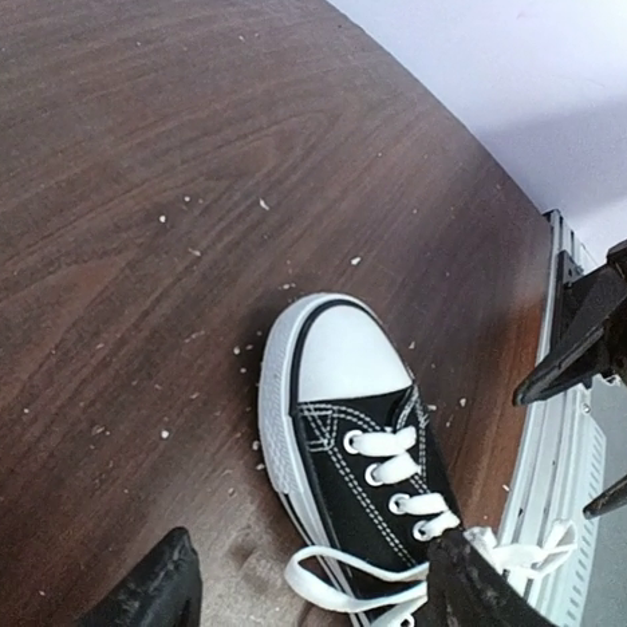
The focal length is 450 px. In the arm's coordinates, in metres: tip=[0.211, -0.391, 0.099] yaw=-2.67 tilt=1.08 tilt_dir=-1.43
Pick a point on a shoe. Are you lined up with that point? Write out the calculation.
Shoe: pixel (357, 472)
Going straight down, the gripper lands at: (197, 557)
Gap right in the image ≈ 0.053 m
Gap up in the image ≈ 0.036 m
Image right, in the arm's axes = (cos(yaw), sin(yaw)) = (cos(-2.67), sin(-2.67)) = (-0.891, -0.454)
Image up, in the arm's axes = (-sin(yaw), cos(yaw)) = (0.454, -0.891)
Move = gap right × image right + gap up × image up = 0.053 × (-0.891, -0.454) + 0.036 × (0.454, -0.891) = (-0.031, -0.056) m
Goal = tip + move = (0.211, -0.391) + (-0.031, -0.056) = (0.180, -0.447) m
Length of the move = √((-0.031)² + (-0.056)²) = 0.064 m
Lined up (within 0.02 m)? 0.064 ≥ 0.02, so no
